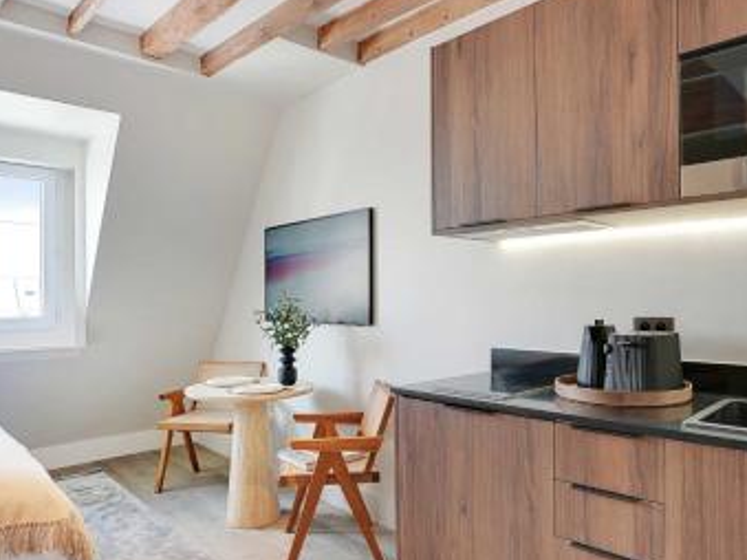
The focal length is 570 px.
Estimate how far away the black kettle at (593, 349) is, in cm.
191.4
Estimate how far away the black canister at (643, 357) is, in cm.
178.1
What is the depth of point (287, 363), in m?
3.414
